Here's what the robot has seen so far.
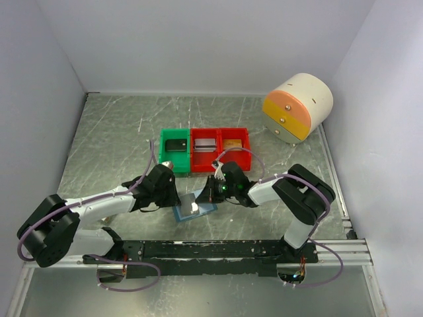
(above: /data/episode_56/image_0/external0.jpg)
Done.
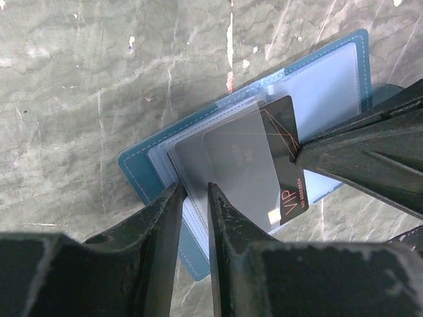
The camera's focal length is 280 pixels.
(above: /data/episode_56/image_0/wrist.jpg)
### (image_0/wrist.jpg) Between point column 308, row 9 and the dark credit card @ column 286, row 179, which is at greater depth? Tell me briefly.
The dark credit card @ column 286, row 179 is the more distant one.

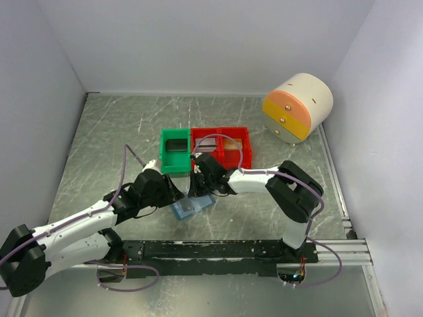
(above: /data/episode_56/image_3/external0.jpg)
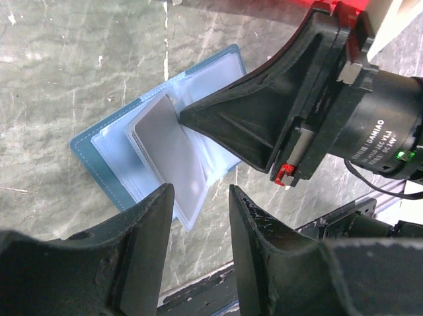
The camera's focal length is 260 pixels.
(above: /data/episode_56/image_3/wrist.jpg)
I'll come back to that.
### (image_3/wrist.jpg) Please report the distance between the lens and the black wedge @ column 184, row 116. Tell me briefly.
Around 0.197 metres.

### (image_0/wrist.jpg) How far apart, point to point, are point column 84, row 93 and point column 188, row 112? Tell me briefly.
Approximately 0.050 metres.

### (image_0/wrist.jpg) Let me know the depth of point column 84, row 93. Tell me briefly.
Roughly 0.120 metres from the viewpoint.

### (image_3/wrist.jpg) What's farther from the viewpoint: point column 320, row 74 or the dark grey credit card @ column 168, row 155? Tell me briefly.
The farther one is the dark grey credit card @ column 168, row 155.

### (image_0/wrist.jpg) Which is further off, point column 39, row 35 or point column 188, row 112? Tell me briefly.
Point column 188, row 112 is further.

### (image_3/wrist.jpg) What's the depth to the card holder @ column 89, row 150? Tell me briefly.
Roughly 0.175 metres.

